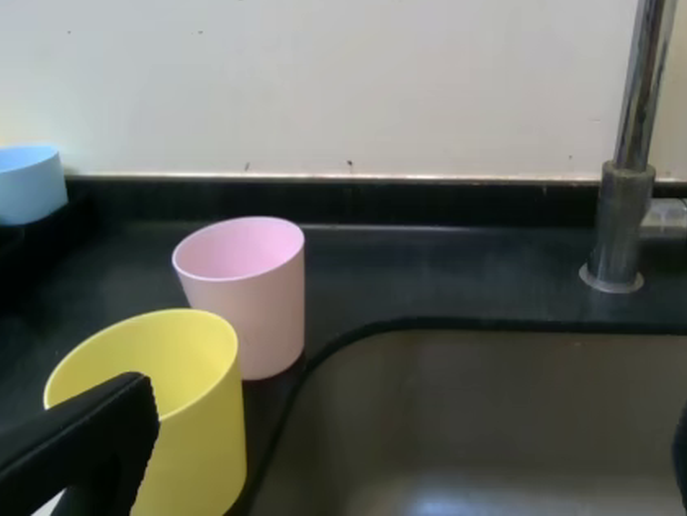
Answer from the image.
Input: If a plan requires the yellow cup at (175, 344) to be right of the gripper in the camera view, is that requirement met?
Output: no
Input: After rotating the image 180 degrees, would the yellow cup at (175, 344) be shown lower than the pink cup at (241, 256)?
Output: no
Input: If image x increased to the left instead, would the x of the pink cup at (241, 256) minus the x of the tap be positive or negative?
Output: positive
Input: In standard image pixel coordinates, would the check x(the yellow cup at (175, 344)) < x(the tap) pass?
Output: yes
Input: Suppose the photo is turned upside down. Does the yellow cup at (175, 344) end up nearer the top than the tap?
Output: yes
